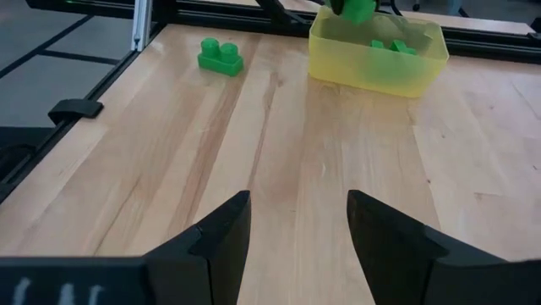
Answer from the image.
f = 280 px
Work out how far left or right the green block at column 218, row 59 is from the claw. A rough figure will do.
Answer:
Approximately 9 cm left.
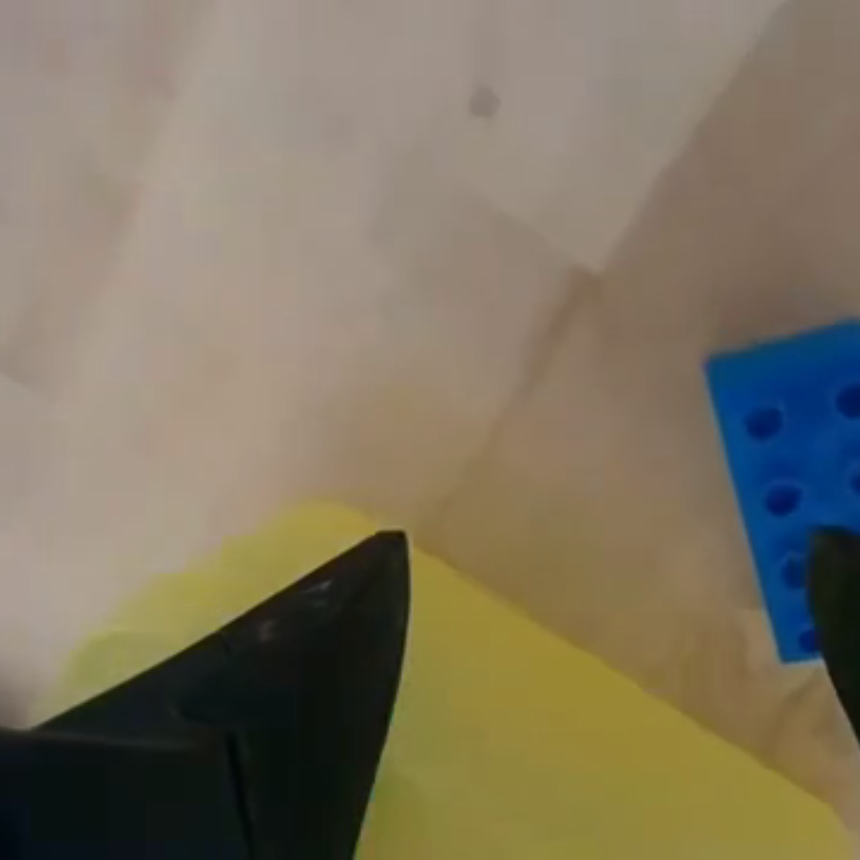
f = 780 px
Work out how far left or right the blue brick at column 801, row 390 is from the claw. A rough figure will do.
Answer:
Approximately 4 cm right.
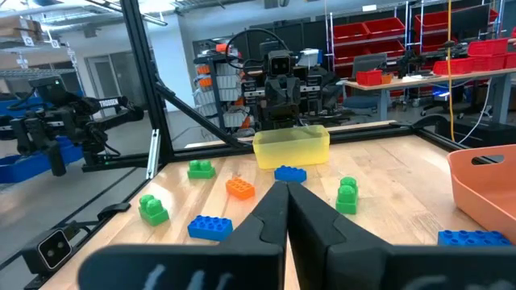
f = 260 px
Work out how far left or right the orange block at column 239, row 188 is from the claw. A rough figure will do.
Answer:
Approximately 5 cm left.
